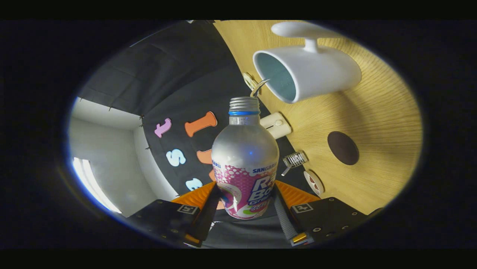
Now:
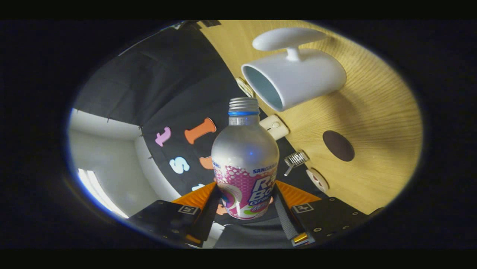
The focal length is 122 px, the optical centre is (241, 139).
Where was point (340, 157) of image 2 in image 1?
[342, 160]
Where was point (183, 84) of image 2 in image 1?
[188, 76]
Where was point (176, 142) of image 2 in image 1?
[176, 134]
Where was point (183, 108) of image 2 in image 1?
[186, 101]
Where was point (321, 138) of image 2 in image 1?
[325, 138]
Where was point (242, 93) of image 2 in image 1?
[247, 89]
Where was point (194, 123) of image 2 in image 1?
[196, 115]
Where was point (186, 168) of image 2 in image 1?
[182, 161]
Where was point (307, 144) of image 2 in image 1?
[308, 144]
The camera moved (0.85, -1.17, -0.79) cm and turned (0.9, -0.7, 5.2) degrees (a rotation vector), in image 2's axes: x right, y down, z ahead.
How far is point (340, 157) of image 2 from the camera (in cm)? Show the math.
Match in image 1: (342, 160)
Lens distortion: too large to triangulate
Depth by eye ≈ 19.3 cm
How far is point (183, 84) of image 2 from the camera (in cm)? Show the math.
Match in image 1: (188, 76)
Lens distortion: too large to triangulate
Depth by eye ≈ 72.5 cm
